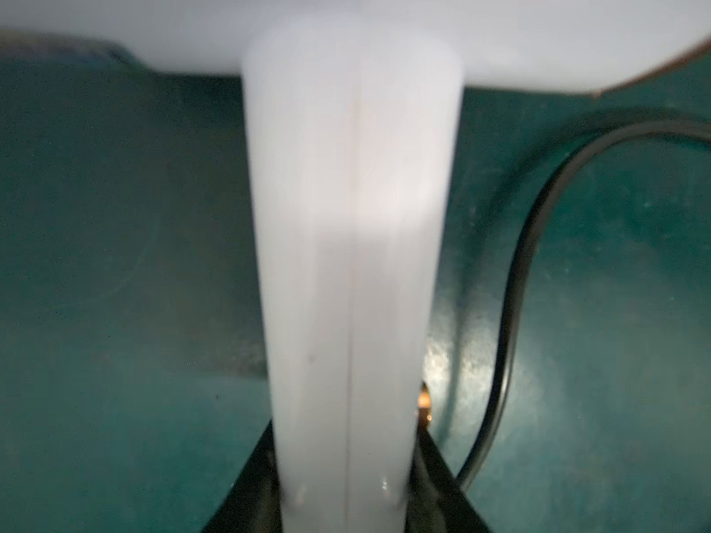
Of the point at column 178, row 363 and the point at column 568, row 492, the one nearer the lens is the point at column 178, row 363.
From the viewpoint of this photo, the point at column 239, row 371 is 0.110 metres away.
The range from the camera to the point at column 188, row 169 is 0.090 metres.
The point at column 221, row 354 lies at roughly 0.107 metres from the camera.
